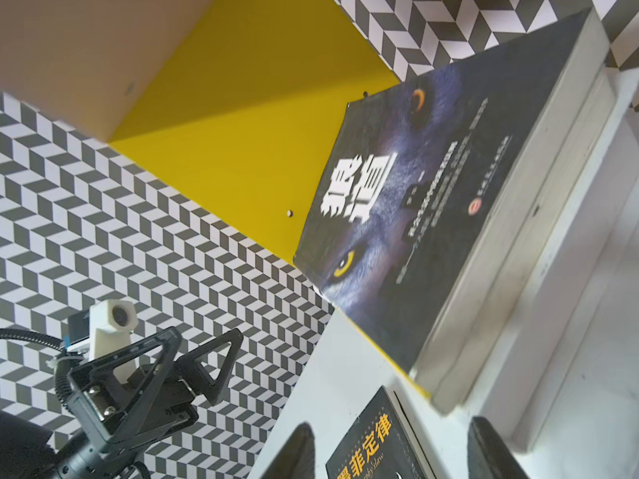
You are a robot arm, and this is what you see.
Which side of the dark book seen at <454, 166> is its far side from the gripper, left or right, as the camera sees it?
=> Right.
Gripper shoves the dark book sideways, camera view: which way does it go, right or left?
=> Right.
If the robot was trying to centre the cover seen at <429, 144>, did its aim overshoot to the right?
=> No.
